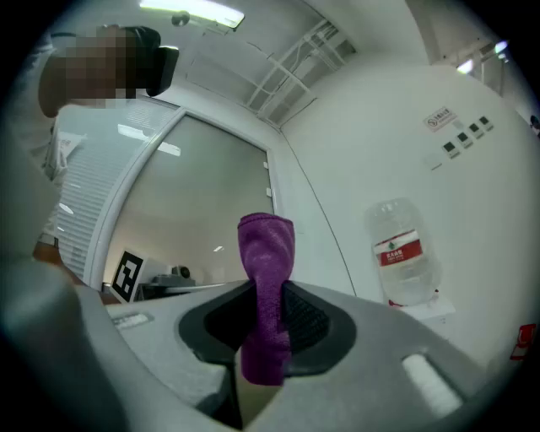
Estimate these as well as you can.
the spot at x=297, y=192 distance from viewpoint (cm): 124.6
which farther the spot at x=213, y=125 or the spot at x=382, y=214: spot at x=213, y=125
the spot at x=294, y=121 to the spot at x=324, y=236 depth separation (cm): 63.9
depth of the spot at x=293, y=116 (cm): 161.8
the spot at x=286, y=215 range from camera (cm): 103.2
